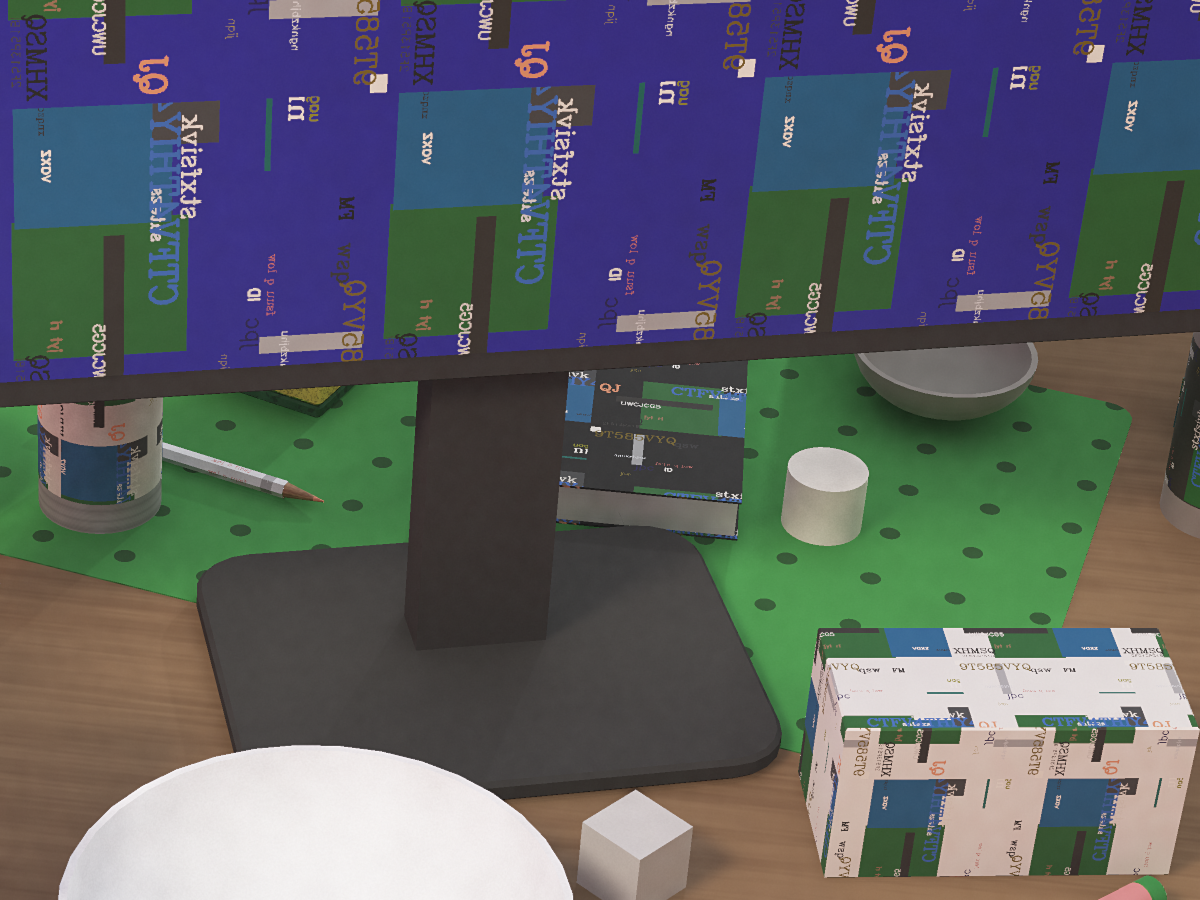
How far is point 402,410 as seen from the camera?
62.70 inches

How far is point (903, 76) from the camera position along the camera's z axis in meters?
1.31

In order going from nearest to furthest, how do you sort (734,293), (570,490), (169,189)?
(169,189) < (734,293) < (570,490)

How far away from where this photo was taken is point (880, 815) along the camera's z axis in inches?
51.96

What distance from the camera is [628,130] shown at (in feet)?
4.26

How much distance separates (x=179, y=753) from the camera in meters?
1.37

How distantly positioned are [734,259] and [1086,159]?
145mm

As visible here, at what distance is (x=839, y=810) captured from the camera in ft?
4.32

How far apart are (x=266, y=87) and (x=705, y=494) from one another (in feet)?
1.14

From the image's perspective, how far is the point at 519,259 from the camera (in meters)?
1.32

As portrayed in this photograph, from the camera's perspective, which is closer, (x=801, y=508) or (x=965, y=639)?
(x=965, y=639)

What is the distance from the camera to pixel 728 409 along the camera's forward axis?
1577mm

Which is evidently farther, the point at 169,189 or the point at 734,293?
the point at 734,293

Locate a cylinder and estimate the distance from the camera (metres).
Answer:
(824, 496), 1.512 metres

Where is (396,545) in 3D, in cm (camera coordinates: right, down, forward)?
(-8.7, 4.1, 148.3)

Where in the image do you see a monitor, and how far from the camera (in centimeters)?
[544,259], 132.0 centimeters

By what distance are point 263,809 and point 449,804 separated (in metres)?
0.07

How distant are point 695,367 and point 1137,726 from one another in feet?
1.20

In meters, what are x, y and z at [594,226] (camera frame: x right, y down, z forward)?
(-0.002, -0.085, 1.317)
